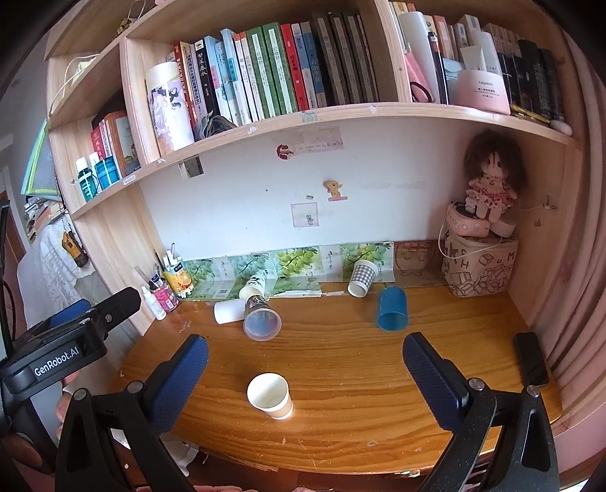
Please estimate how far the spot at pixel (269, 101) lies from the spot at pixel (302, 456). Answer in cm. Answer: 62.3
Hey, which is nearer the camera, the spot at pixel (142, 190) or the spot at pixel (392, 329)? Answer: spot at pixel (392, 329)
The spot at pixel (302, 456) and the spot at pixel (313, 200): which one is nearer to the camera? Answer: spot at pixel (302, 456)
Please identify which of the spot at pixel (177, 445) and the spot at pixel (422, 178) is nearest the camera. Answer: spot at pixel (177, 445)
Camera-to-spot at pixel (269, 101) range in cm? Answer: 33.5
